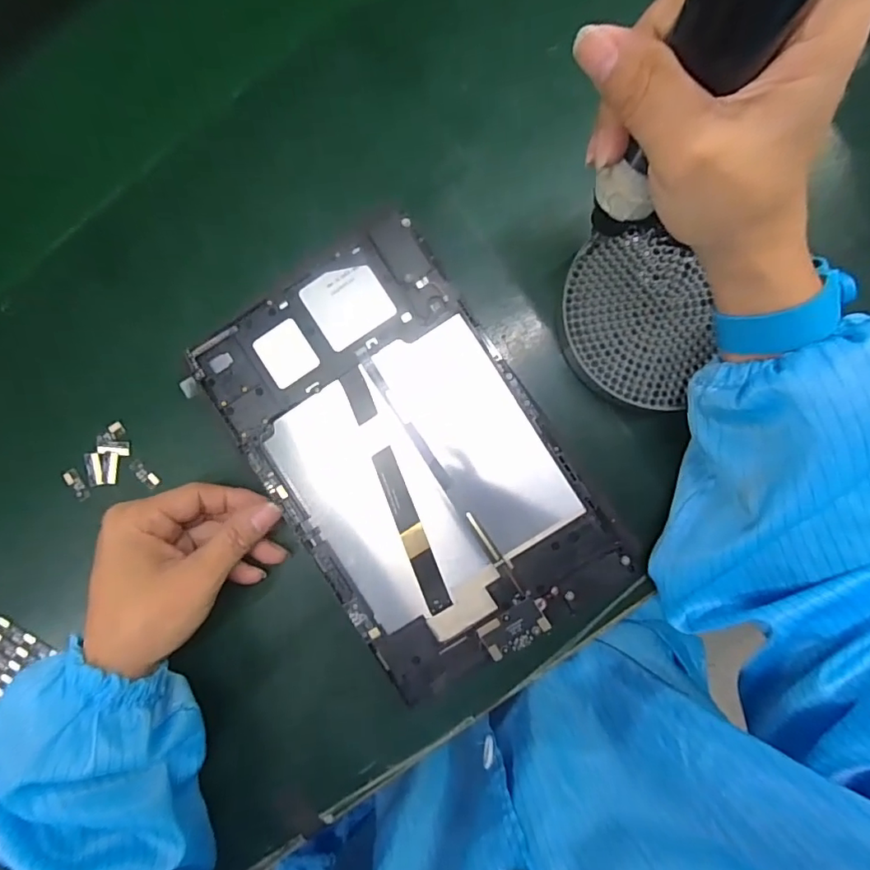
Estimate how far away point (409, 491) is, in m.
0.287
